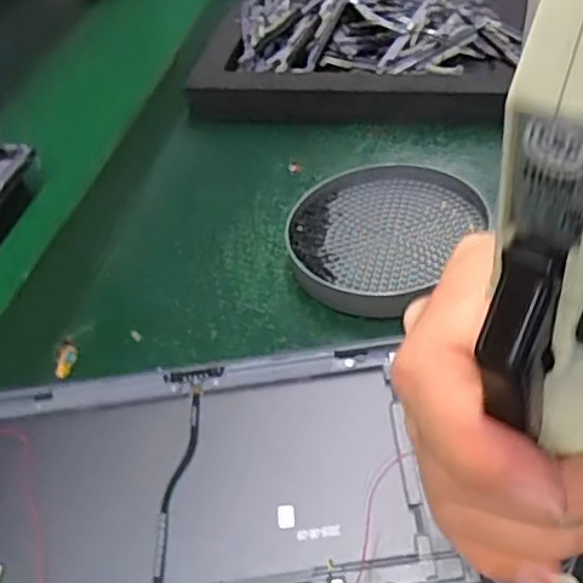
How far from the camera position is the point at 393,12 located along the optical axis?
54.1cm

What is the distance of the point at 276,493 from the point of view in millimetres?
270

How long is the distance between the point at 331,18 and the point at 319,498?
39.2cm

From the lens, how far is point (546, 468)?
0.124m

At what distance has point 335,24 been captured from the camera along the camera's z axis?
53.2 cm

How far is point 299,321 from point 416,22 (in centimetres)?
27.9

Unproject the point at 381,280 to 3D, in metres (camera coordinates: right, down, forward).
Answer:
(0.050, -0.006, 0.373)

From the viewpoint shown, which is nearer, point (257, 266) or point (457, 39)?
point (257, 266)

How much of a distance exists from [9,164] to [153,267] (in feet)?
0.478

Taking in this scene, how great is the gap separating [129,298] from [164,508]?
15.5cm

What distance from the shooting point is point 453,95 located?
47.1cm

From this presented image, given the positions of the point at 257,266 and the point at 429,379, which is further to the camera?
the point at 257,266

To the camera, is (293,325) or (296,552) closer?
(296,552)

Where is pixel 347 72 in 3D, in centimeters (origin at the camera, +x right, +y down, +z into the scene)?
(4.2, -15.7, 50.7)

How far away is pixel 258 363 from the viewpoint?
0.316 m

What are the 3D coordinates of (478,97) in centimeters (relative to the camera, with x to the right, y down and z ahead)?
(12.7, -13.1, 46.5)

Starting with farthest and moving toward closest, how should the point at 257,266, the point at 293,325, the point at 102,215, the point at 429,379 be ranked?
the point at 102,215, the point at 257,266, the point at 293,325, the point at 429,379

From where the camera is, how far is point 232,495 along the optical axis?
0.901ft

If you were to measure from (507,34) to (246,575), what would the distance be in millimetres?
448

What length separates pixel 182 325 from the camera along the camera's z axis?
1.256 feet

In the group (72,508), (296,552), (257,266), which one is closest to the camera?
(296,552)

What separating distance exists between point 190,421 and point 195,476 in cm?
2.8

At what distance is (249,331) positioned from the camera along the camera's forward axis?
370 mm
